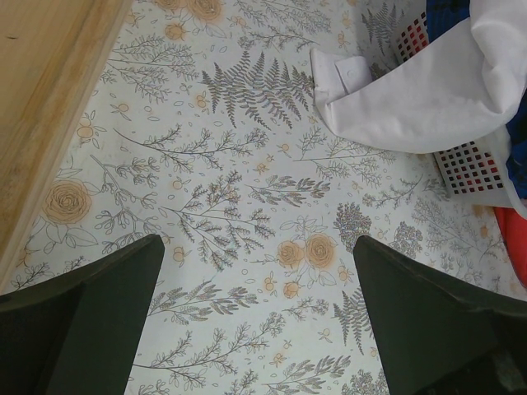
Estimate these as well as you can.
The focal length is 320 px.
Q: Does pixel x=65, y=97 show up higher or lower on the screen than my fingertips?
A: higher
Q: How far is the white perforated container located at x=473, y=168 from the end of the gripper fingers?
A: approximately 0.396 m
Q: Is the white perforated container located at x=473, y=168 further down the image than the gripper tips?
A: no
